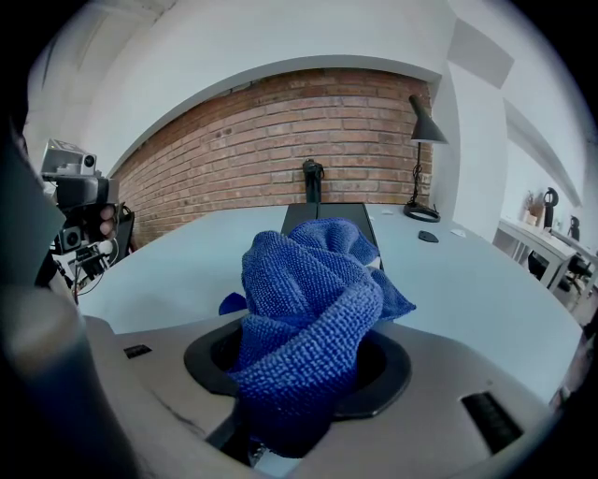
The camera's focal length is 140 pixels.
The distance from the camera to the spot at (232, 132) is 621 mm.
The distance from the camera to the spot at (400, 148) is 519 mm.
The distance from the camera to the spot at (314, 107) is 517 mm.
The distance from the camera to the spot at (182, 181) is 788 mm.
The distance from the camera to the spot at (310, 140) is 589 mm.
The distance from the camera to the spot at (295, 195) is 712 mm.
